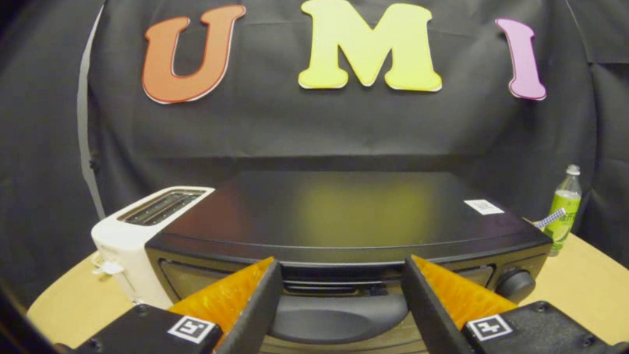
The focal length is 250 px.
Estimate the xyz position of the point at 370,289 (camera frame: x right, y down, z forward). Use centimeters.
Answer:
(3.4, 8.4, 14.4)

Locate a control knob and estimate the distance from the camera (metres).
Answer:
[515, 284], 0.125 metres

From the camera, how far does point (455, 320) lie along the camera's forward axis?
7.2cm

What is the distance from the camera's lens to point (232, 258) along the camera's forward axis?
151 mm

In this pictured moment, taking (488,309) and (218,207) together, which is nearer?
(488,309)

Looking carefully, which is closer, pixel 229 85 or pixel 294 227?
pixel 294 227

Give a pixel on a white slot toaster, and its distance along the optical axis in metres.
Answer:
(138, 235), 0.216 metres

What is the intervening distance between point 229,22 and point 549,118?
1.00m

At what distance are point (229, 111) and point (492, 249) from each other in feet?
1.90

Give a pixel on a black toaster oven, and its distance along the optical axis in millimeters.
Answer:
(344, 215), 217 millimeters

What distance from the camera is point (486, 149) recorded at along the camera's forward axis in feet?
1.79

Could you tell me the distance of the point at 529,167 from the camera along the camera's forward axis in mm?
542

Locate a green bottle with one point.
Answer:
(567, 202)

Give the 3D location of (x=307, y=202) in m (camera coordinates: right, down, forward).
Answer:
(-0.007, 0.029, 0.250)

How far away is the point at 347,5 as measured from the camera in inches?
19.66

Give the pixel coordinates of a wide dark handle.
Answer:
[338, 316]

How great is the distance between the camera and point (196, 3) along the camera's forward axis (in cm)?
48.2

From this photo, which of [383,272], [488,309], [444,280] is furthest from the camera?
[383,272]

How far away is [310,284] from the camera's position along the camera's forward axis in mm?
146

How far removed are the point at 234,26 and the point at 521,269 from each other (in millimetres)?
749

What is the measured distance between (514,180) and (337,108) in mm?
559

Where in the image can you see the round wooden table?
(602, 297)

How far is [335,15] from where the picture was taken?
0.51 meters
